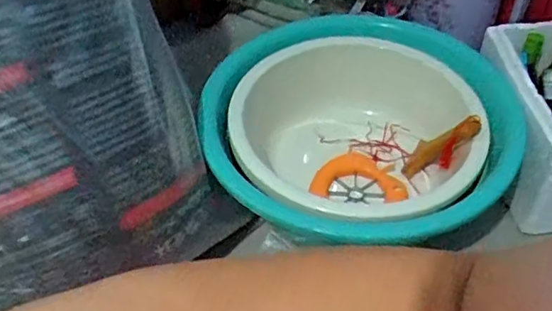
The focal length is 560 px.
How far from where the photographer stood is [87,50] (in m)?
0.619

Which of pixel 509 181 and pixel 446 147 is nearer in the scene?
pixel 509 181

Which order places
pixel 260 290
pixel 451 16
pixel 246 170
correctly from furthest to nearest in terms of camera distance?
pixel 451 16
pixel 246 170
pixel 260 290

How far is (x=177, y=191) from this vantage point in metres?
0.711

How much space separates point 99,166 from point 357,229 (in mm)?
310

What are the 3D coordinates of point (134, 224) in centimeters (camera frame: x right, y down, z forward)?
(-17.0, 8.3, 67.2)

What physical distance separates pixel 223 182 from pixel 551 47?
0.604 meters

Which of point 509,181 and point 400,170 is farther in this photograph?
point 400,170

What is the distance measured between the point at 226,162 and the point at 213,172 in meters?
0.022

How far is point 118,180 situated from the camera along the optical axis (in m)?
0.653

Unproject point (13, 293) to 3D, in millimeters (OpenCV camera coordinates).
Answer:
(-291, 153, 623)

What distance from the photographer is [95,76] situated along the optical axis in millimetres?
622

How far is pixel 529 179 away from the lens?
2.494 ft

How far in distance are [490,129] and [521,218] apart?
0.146 meters

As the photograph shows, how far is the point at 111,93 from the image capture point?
63.6cm

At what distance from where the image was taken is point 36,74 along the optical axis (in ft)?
1.940

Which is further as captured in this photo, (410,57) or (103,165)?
(410,57)

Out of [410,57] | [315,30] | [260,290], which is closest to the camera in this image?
[260,290]

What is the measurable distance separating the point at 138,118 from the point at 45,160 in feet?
0.376

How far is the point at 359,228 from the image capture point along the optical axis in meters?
0.677

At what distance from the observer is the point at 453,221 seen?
0.683 meters

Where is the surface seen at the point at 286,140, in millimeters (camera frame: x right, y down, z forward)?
(18, -26, 992)

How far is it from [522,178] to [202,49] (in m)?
0.921
